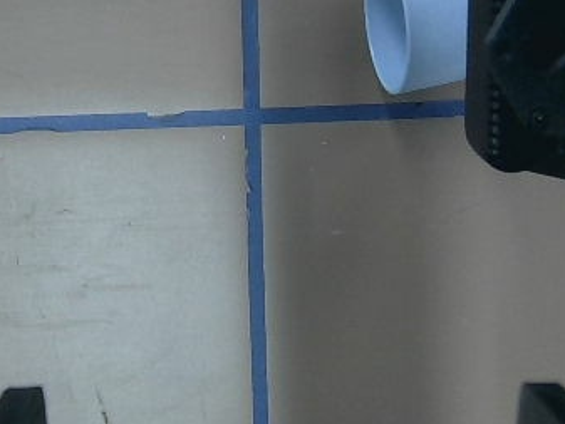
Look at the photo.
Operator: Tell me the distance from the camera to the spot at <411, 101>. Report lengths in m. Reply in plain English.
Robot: Approximately 0.475 m.
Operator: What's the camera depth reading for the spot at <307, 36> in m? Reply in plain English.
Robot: About 0.464 m.
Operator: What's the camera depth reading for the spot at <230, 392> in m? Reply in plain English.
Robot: I'd say 0.507 m.
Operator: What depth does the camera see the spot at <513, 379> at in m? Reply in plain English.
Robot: Roughly 0.513 m.
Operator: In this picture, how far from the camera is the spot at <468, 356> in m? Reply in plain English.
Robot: Somewhere near 0.509 m.
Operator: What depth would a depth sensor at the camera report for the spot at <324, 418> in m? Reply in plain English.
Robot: About 0.513 m.
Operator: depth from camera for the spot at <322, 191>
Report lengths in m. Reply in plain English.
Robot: 0.483 m from the camera.
